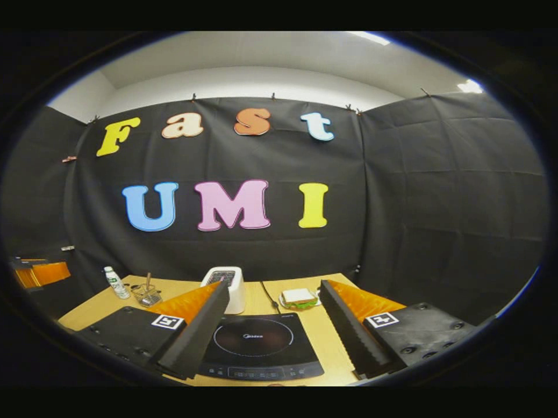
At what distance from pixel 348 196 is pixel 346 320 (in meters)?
0.915

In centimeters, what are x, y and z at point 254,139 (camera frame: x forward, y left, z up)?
(80.6, 11.9, 40.0)

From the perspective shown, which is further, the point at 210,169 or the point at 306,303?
the point at 210,169

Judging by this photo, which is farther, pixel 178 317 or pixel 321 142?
pixel 321 142

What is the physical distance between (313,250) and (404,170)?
0.689 metres

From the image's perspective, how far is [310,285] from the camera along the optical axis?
730 millimetres

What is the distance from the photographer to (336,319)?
8.8cm

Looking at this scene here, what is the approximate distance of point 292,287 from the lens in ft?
2.354

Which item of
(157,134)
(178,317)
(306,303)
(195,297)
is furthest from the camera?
(157,134)

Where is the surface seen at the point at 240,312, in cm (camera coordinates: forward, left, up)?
(48.1, 12.6, -38.9)

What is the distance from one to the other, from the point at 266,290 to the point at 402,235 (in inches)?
28.79

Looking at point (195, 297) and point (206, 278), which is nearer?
point (195, 297)

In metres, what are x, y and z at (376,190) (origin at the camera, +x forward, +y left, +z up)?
(0.854, -0.541, 0.129)

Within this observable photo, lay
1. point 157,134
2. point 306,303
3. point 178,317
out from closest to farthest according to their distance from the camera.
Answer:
1. point 178,317
2. point 306,303
3. point 157,134

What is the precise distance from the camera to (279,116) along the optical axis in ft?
2.703

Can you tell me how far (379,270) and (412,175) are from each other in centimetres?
61.1

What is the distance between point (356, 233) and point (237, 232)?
0.656m

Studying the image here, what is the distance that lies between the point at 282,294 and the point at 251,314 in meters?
0.149

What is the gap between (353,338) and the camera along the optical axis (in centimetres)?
5.8

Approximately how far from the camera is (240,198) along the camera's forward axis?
80.6cm

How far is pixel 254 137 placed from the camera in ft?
2.647

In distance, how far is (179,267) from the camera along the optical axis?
0.766 meters

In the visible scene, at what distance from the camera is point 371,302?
85 millimetres
